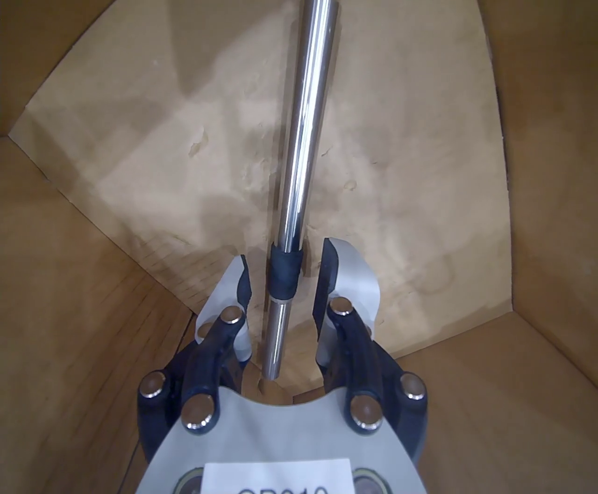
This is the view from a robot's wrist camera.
Query: distance from camera to the steel rod at (307, 117)? Measure in cm. Leave out the unit.
Result: 9.5
Query: How far away does the spot at pixel (138, 209) sit from the point where this was shot? Measure in cm. Leave out the unit.
Result: 13.0
Query: depth of the spot at pixel (130, 221)
Measure in cm. Leave out the unit.
Result: 13.3
Query: does the spot at pixel (490, 347) exceed 30 cm in distance from the camera
(yes/no)
Result: No.
